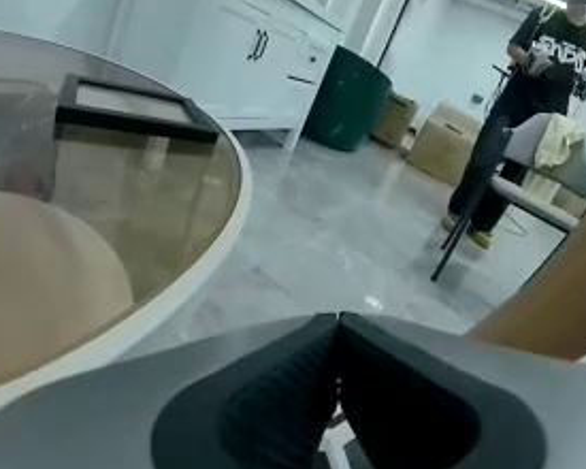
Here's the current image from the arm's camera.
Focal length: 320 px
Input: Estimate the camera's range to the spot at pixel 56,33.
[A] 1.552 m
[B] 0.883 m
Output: [B] 0.883 m
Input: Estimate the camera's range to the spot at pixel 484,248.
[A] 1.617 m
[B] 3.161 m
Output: [A] 1.617 m
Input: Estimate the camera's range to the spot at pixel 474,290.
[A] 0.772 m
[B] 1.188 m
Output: [B] 1.188 m
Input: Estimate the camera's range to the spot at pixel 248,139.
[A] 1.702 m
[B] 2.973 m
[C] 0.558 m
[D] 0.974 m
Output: [A] 1.702 m
